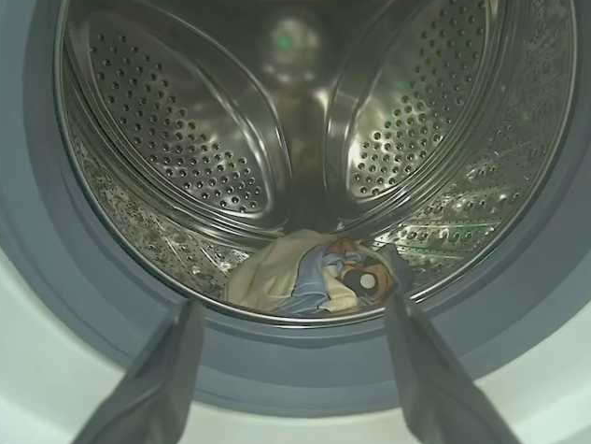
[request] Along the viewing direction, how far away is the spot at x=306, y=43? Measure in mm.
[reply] roughly 487 millimetres
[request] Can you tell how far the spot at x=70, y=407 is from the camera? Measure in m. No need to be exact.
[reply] roughly 0.26 metres
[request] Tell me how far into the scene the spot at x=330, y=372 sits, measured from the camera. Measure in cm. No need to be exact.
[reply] roughly 29 centimetres
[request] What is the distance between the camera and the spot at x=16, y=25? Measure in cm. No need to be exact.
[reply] roughly 16 centimetres
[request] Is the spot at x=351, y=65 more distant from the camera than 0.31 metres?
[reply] yes
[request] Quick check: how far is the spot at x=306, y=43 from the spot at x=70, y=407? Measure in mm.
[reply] roughly 397 millimetres
